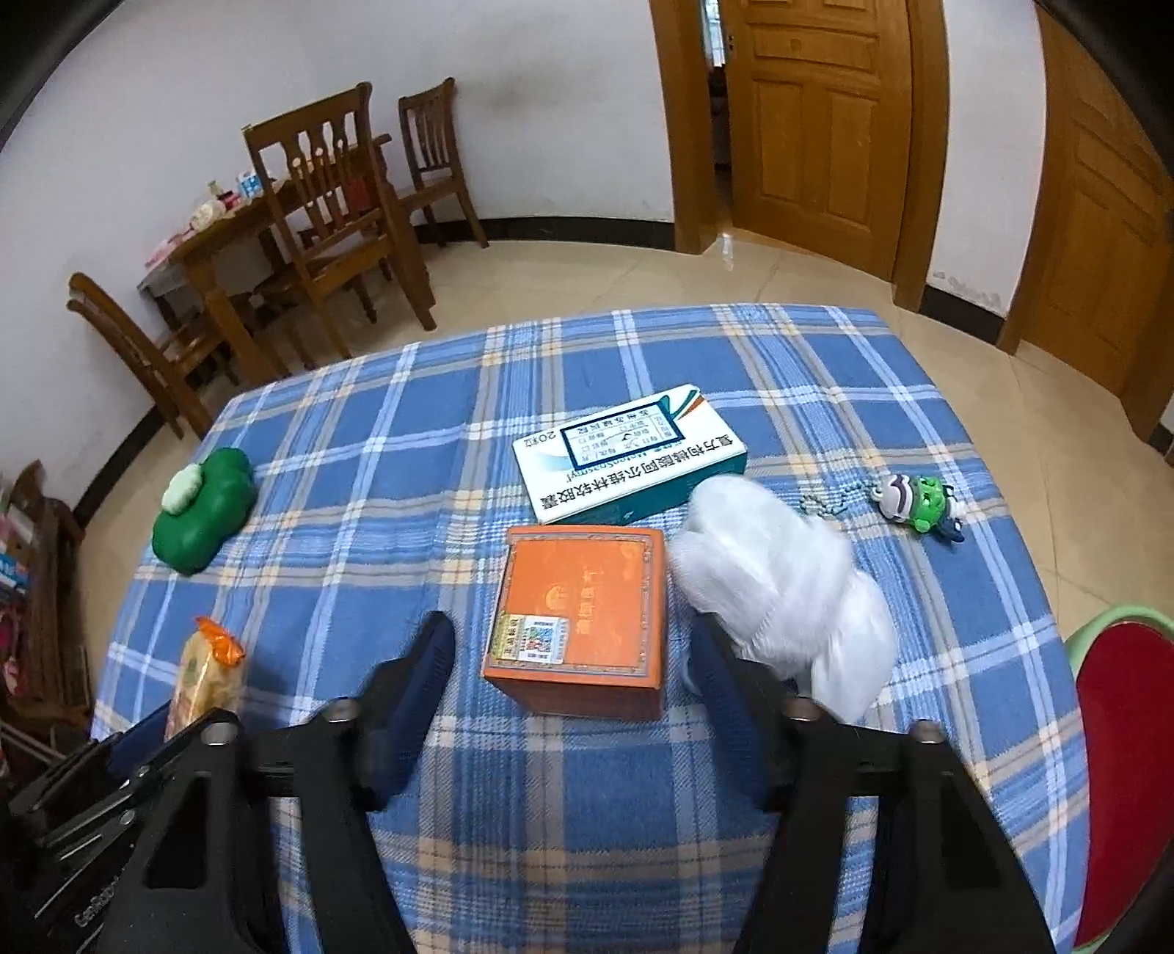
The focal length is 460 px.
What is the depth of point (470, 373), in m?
0.27
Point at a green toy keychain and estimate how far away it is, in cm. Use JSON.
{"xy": [918, 507], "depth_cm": 14.7}
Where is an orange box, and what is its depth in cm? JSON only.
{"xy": [580, 624], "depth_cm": 10.7}
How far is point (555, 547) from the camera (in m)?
0.12
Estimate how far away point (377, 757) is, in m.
0.07
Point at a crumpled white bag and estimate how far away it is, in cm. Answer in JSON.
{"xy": [778, 580], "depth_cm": 11.3}
